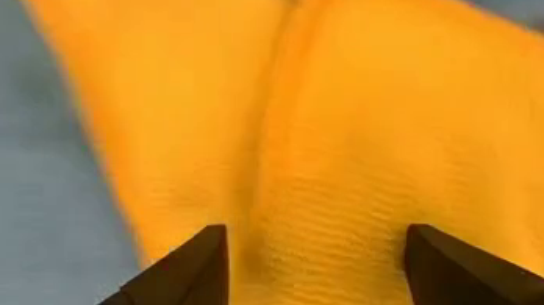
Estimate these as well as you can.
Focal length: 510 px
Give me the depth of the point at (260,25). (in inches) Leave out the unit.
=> 4.5
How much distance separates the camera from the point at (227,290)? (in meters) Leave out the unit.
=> 0.099
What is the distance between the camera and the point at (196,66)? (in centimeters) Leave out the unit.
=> 11.4
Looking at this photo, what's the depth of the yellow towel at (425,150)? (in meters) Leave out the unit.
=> 0.112
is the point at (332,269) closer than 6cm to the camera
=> no
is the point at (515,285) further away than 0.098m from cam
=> no
